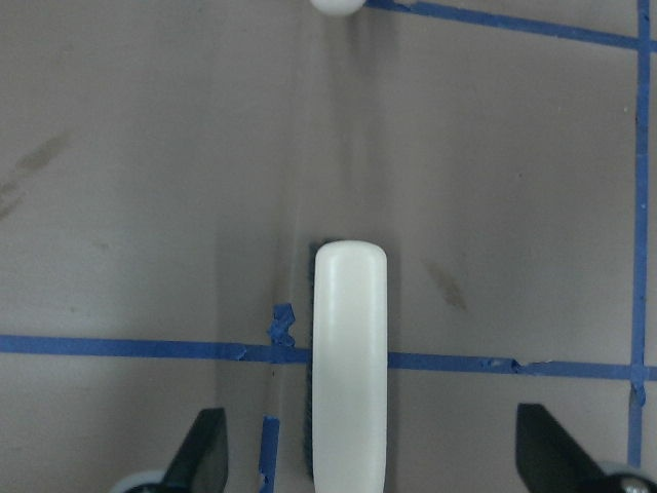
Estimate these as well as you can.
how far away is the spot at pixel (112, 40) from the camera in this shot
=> 29.1 cm
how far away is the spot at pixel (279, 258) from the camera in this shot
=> 29.4 cm
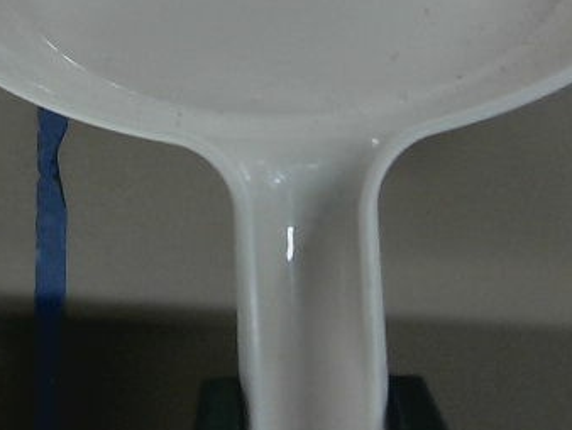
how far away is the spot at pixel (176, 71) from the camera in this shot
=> 22.0 cm
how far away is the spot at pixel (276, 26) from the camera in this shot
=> 22.2 cm
